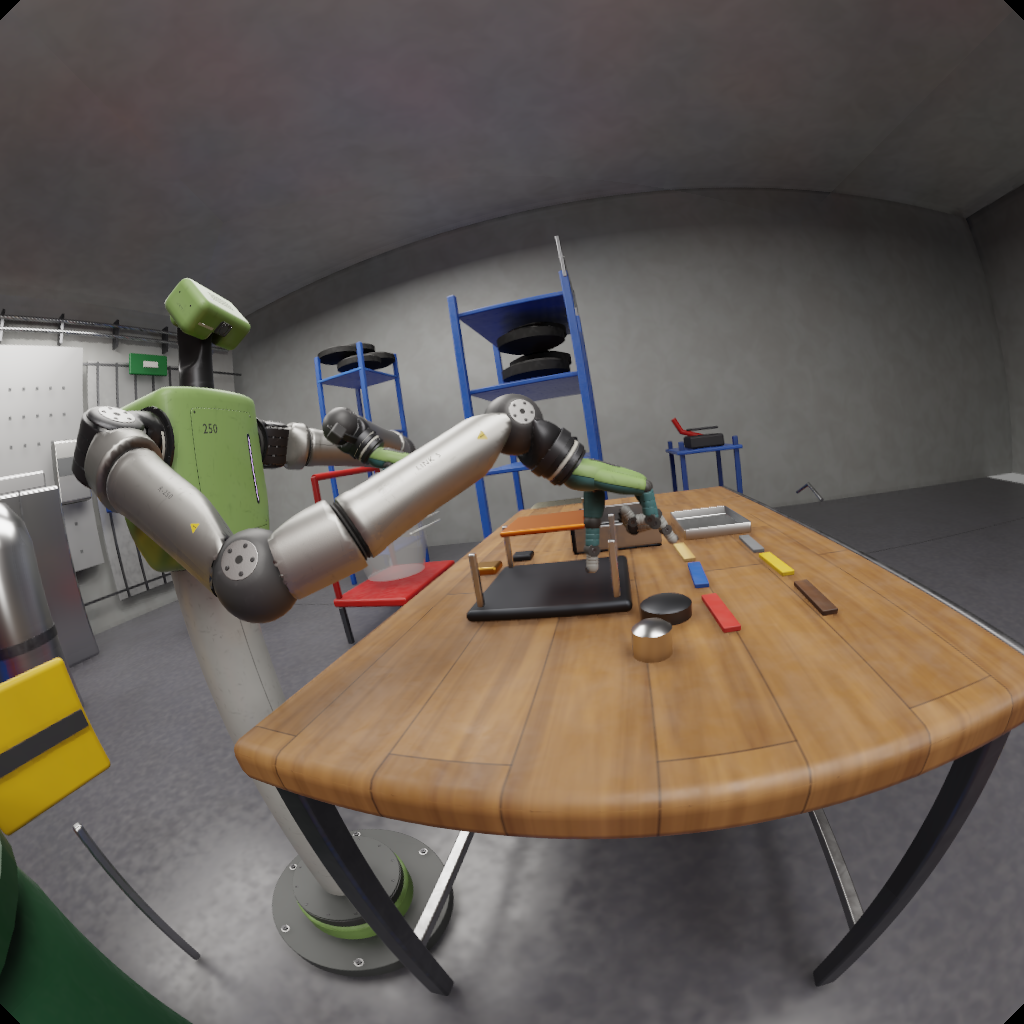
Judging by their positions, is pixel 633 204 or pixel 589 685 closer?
pixel 589 685

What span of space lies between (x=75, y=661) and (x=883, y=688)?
16.727 feet

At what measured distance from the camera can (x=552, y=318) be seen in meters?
3.269

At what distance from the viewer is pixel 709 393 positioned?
4.786 meters

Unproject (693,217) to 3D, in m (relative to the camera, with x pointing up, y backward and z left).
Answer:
(3.894, -4.368, -2.400)

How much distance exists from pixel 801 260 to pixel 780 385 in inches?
73.90

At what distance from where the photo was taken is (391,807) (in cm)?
32.5

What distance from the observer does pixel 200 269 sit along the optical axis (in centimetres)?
408.9

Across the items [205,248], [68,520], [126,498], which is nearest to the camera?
[126,498]

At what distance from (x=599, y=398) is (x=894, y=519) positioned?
377.6 cm

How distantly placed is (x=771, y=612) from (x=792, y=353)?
550.4cm

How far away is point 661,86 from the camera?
2.380m

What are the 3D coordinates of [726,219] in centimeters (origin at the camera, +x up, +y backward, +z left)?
(389.5, -426.3, -285.6)

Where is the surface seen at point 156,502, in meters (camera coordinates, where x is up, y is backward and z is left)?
(0.010, -0.347, 0.381)

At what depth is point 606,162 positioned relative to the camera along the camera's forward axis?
376.3 centimetres

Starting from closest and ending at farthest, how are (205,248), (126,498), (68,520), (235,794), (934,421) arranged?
(126,498) → (235,794) → (68,520) → (205,248) → (934,421)

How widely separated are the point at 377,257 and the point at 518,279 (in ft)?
7.406

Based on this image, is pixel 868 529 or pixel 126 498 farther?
pixel 868 529

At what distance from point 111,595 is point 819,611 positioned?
19.884 ft

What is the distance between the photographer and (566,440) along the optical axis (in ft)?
1.565

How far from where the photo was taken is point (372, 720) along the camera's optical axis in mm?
439

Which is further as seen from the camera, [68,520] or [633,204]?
[633,204]

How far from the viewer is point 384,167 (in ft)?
11.074
